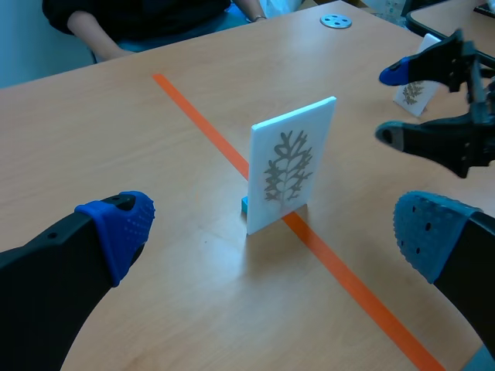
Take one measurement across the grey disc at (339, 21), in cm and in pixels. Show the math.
True size ≈ 7.8 cm
Edges: (320, 21), (351, 21)
Size in pixels = 351 - 320 = 31 px
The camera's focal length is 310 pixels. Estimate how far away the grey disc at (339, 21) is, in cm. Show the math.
Distance = focal length * true size / size in pixels = 310 * 7.8 / 31 = 78.0 cm
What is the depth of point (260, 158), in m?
0.270
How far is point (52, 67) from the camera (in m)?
0.945
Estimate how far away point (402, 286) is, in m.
0.320
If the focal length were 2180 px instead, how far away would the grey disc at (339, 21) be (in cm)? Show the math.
Distance = focal length * true size / size in pixels = 2180 * 7.8 / 31 = 548.5 cm
